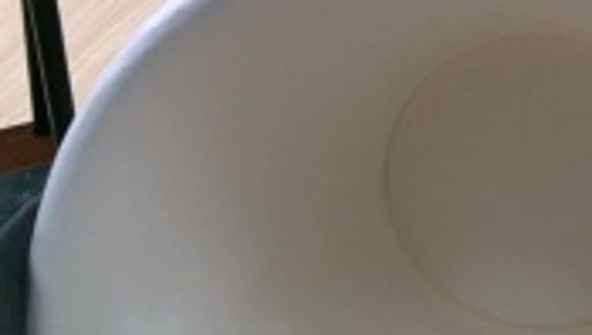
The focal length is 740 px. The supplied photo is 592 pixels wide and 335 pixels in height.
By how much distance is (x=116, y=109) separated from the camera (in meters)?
0.064

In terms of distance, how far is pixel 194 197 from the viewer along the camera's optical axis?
7.5 cm

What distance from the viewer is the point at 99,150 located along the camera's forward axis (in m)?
0.066

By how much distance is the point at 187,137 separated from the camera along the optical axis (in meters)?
0.071

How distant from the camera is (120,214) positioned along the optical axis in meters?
0.071

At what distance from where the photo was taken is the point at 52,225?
6.8cm

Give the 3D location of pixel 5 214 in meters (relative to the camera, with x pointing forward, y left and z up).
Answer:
(0.070, 0.027, -0.004)

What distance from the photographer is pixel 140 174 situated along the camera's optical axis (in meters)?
0.070

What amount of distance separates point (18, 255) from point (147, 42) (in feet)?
0.078

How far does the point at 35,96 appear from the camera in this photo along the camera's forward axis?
11.79 inches

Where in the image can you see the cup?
(529,289)

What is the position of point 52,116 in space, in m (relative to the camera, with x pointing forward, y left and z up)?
(0.200, 0.064, 0.014)
